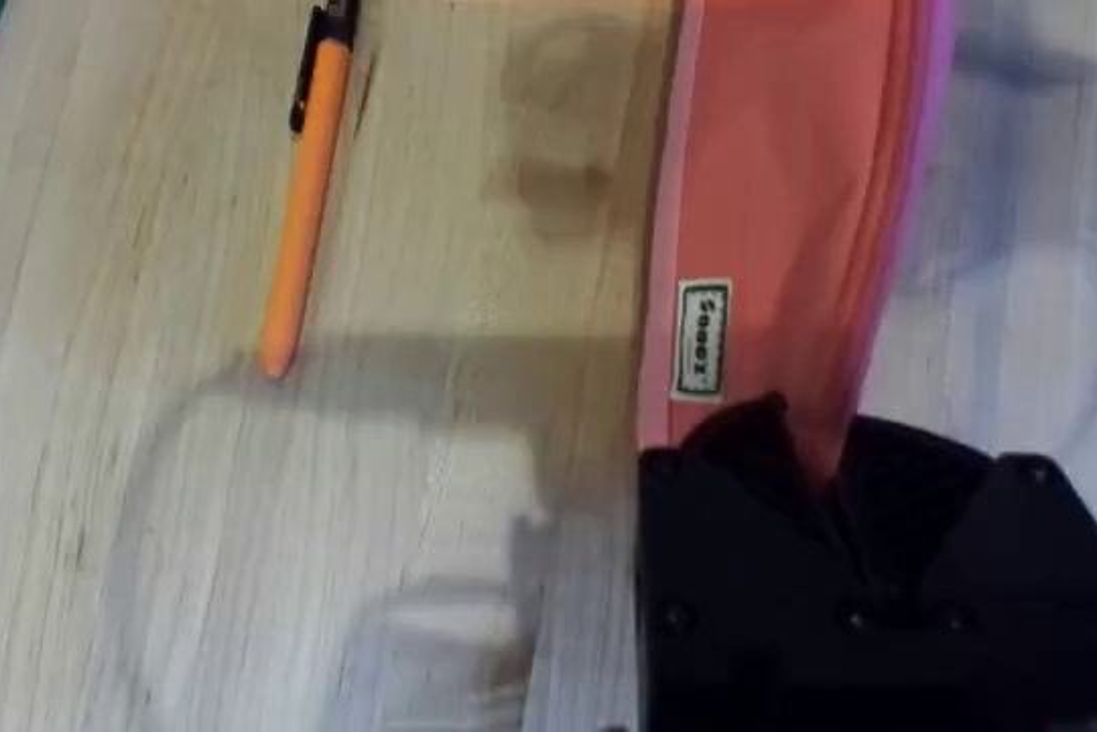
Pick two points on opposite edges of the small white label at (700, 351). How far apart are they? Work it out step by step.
True size ≈ 3.4 cm
Endpoints: (698, 400), (705, 278)
Apparent size = √((705 − 698)² + (400 − 278)²) = 122 px
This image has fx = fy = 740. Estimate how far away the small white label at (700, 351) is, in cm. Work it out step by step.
Distance = focal length × true size ÷ apparent size = 740 × 3.4 ÷ 122 = 20.6 cm
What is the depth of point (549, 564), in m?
0.25
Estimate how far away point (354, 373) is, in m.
0.25
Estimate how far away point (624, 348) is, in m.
0.26
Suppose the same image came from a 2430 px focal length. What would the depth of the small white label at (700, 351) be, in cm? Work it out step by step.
Distance = focal length × true size ÷ apparent size = 2430 × 3.4 ÷ 122 = 67.7 cm
